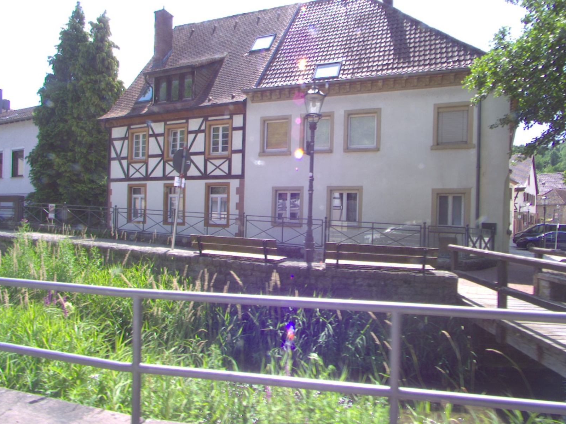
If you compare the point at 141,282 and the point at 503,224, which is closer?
the point at 141,282

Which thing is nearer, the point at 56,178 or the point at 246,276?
the point at 246,276

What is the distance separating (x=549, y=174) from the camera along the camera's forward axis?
7271 cm

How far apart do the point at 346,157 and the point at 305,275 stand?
7.98 meters

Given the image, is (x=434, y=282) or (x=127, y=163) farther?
(x=127, y=163)

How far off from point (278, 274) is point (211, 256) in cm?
160

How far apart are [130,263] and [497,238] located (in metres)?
11.4

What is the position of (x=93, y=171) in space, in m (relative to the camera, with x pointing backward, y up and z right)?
(-20.36, 2.26, -10.92)

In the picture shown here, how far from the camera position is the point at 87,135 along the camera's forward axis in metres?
19.8

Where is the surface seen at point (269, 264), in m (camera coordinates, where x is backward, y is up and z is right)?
(-6.72, -0.98, -0.26)

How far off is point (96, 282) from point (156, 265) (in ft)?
4.38

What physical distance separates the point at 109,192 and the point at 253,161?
27.8 feet

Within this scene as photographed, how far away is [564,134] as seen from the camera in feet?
24.8

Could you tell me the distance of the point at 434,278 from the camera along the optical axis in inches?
241

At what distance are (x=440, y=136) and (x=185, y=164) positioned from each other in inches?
356

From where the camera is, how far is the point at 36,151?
20.5 m

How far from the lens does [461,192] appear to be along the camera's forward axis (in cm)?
1206

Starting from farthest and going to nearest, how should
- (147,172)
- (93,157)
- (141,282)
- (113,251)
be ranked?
(93,157) → (147,172) → (113,251) → (141,282)

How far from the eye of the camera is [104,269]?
822 cm

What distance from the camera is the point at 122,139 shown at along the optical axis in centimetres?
1806

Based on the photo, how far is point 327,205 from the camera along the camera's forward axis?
13699 mm

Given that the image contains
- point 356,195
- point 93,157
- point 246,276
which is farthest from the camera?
point 93,157

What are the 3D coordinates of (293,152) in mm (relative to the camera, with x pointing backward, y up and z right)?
(-14277, 2332, 420)
